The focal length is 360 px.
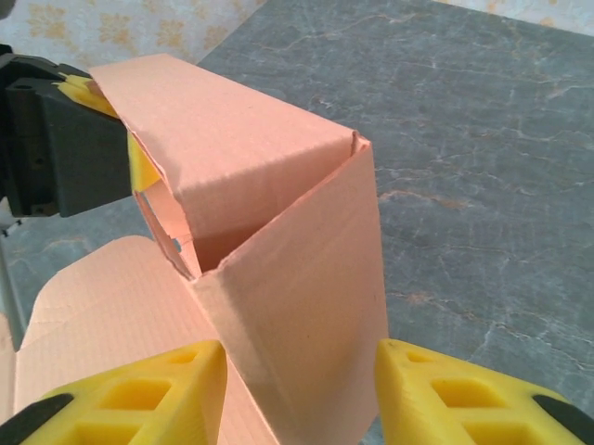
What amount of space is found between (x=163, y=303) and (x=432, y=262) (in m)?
0.238

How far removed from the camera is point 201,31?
691mm

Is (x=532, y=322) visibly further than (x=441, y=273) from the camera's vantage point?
No

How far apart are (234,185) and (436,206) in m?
0.325

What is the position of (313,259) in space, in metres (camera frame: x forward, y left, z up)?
(0.074, -0.003, -0.008)

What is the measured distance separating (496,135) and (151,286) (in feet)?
1.155

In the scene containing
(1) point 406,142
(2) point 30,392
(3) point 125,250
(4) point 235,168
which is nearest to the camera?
(4) point 235,168

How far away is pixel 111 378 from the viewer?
0.228ft

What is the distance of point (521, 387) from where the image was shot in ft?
0.218

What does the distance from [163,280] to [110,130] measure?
0.088 m

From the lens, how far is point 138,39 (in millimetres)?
632

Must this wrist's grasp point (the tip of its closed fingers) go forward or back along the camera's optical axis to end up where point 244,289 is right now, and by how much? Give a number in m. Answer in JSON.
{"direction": "back", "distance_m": 0.029}

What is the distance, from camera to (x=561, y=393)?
10.10 inches

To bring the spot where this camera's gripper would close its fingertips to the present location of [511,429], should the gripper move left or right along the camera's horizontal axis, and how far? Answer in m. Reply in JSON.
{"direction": "right", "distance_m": 0.034}

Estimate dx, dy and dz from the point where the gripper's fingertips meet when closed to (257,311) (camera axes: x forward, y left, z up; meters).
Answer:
(-0.025, 0.008, 0.018)

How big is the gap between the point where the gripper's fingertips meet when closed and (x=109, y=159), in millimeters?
134

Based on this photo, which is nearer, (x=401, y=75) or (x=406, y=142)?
(x=406, y=142)

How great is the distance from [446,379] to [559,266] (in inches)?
11.41

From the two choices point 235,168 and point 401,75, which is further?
point 401,75

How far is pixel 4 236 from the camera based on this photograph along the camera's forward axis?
1.937ft

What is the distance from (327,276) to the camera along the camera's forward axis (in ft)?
0.257

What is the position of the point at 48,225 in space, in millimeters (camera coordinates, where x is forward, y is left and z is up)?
(563, 395, -10)

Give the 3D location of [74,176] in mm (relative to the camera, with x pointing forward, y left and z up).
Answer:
(167, 105, 20)

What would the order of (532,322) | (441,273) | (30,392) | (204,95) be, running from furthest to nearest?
(441,273) → (532,322) → (30,392) → (204,95)

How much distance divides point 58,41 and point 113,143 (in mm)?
550

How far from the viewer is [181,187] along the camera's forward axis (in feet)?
0.208

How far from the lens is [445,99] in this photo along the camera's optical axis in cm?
41.4
